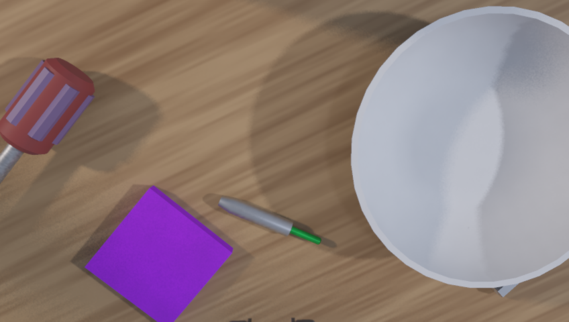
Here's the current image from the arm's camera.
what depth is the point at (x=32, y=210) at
23.6 centimetres

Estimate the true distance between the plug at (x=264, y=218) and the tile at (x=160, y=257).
5.8 centimetres

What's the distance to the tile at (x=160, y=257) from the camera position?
23.4 centimetres

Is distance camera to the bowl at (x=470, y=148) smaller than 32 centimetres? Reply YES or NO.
YES

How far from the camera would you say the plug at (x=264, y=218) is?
23.3 centimetres

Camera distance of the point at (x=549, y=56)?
21.5 centimetres

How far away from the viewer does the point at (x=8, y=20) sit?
22.4 centimetres

